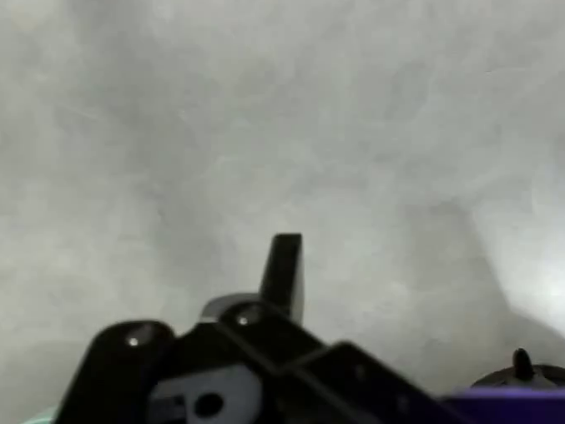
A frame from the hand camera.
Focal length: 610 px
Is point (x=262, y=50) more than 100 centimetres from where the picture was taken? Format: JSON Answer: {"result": false}
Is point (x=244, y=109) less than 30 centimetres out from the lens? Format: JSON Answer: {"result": false}
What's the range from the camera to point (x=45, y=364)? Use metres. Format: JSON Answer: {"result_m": 0.61}
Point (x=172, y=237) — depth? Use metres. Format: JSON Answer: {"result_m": 0.54}
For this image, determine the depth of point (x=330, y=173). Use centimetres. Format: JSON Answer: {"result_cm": 49}
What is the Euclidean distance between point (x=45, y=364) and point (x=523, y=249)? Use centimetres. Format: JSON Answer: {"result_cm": 45}
